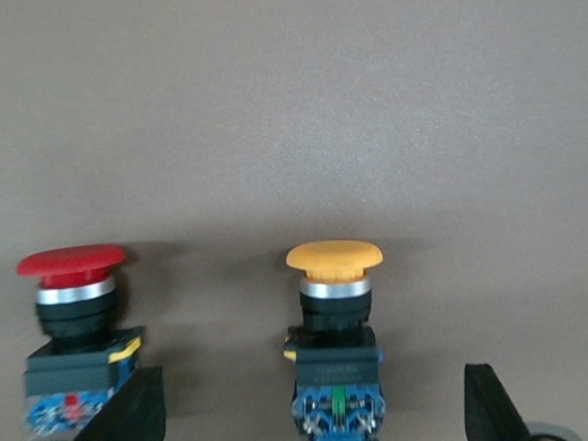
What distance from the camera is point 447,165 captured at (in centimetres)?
22.3

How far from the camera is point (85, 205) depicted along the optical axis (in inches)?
9.20

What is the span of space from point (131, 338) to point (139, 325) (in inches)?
0.44

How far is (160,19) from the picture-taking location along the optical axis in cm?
22.6

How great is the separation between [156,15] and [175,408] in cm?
17.4

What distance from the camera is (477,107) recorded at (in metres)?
0.220

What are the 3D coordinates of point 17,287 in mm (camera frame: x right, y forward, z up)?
(-120, 238, -29)

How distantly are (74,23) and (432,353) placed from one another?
216 mm

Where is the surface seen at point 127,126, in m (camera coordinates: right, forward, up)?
(-0.072, 0.230, 0.042)

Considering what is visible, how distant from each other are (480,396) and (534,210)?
12.3cm

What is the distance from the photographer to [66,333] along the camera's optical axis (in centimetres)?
21.2

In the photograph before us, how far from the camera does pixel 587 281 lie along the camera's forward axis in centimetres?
22.3

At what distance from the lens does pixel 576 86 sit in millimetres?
217

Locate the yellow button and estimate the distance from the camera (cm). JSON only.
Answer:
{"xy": [334, 332], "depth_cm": 21.0}

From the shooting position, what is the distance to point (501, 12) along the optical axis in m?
0.216
